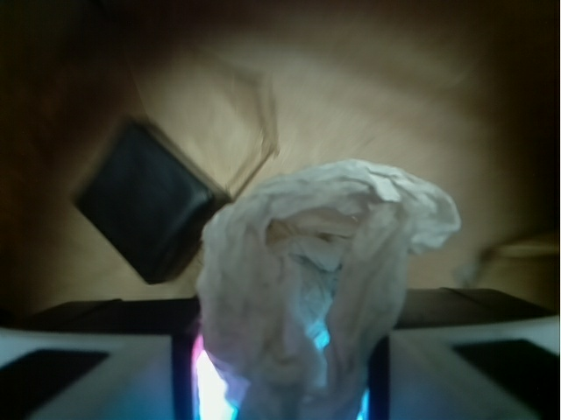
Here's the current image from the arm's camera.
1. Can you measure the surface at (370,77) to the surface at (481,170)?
6.7 centimeters
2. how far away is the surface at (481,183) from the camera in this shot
12.7 centimeters
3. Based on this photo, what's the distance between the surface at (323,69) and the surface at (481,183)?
9.0 centimeters
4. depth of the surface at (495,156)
12.6 centimeters
